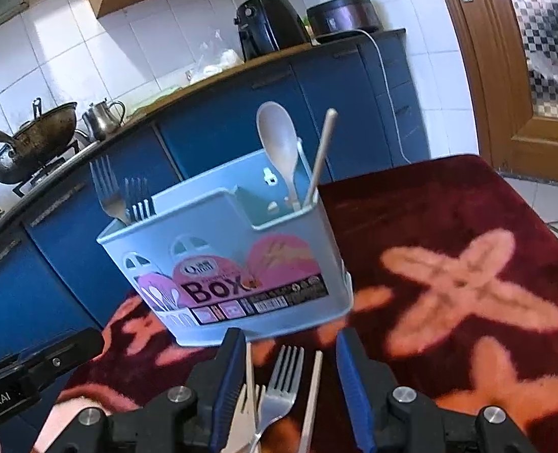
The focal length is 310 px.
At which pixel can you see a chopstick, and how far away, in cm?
(304, 443), 15.5 cm

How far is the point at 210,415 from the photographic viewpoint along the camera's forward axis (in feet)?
0.23

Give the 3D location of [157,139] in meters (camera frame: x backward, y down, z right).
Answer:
(-0.676, -0.211, -0.286)

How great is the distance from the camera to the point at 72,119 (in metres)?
0.70

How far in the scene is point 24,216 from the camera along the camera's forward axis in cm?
50.2

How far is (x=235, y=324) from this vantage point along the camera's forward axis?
10.32 inches

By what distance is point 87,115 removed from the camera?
2.875ft

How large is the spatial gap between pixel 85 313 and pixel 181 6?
49.66 inches

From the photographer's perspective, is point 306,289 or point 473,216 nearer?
point 306,289

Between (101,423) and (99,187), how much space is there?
261 mm

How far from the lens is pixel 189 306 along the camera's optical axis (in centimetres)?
25.9

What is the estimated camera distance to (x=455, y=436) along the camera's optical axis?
0.188 ft

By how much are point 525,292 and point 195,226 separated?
0.26m

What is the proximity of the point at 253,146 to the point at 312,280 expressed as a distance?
2.195ft

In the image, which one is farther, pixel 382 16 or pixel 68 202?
pixel 382 16

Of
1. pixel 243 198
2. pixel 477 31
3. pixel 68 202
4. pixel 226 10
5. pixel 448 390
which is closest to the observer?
pixel 448 390

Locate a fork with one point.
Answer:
[233, 438]

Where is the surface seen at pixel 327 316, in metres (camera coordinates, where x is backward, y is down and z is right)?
(-0.251, 0.075, 0.040)

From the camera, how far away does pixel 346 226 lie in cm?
36.6
